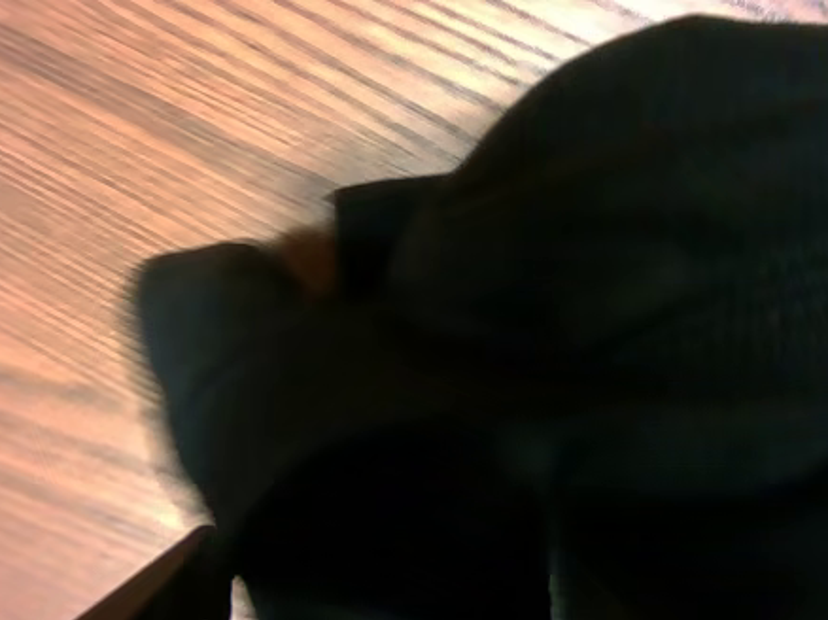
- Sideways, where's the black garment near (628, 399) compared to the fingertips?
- 6 cm right.
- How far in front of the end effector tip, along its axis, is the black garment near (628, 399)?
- Approx. 6 cm.
